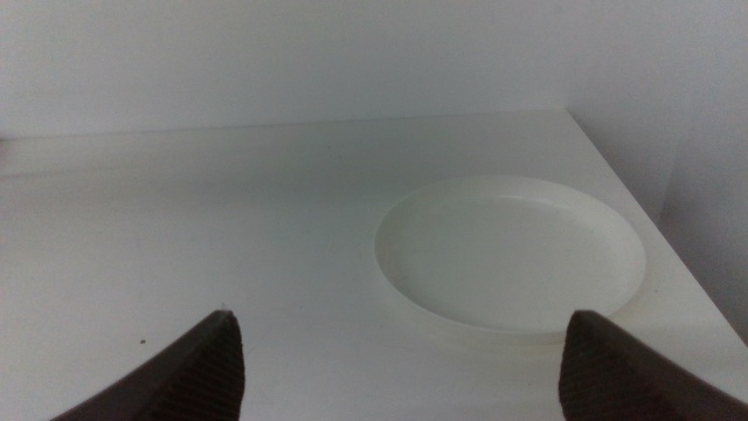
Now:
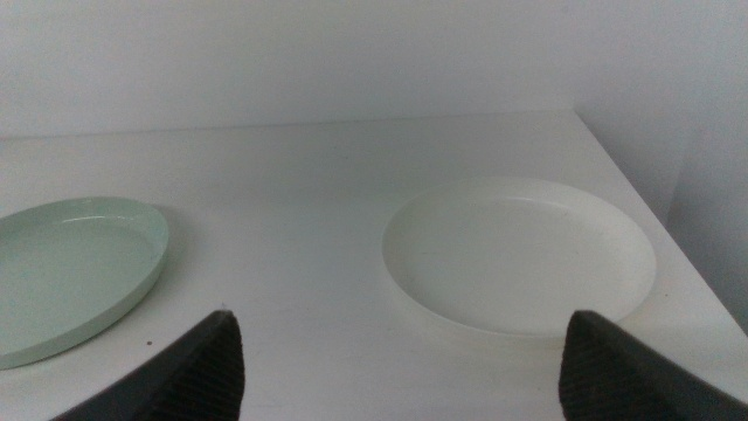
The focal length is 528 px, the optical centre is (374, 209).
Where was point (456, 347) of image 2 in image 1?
[448, 344]
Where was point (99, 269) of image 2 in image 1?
[93, 268]
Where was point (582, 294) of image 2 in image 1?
[574, 290]
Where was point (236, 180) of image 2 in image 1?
[230, 180]
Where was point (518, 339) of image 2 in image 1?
[510, 336]
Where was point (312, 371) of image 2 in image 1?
[305, 368]
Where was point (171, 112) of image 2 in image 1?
[164, 112]
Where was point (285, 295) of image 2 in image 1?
[279, 293]
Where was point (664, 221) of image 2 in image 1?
[656, 219]
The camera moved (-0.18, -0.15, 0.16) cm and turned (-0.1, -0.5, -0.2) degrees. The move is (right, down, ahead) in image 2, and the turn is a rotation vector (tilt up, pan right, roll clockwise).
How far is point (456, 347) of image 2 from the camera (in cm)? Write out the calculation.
Same point in image 1: (448, 344)
Lens distortion: small
Without the rotation = (448, 344) rotated by (0.1, 0.5, 0.2) degrees = (452, 343)
Parallax in x = 452 - 456 = -4 px, too small to triangulate
Depth ~ 31.9 cm
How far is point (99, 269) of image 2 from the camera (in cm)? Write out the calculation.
Same point in image 1: (93, 268)
Lens distortion: small
Without the rotation = (93, 268) rotated by (0.1, 0.5, 0.2) degrees = (99, 266)
Parallax in y = 266 - 269 = -3 px, too small to triangulate
Depth ~ 40.1 cm
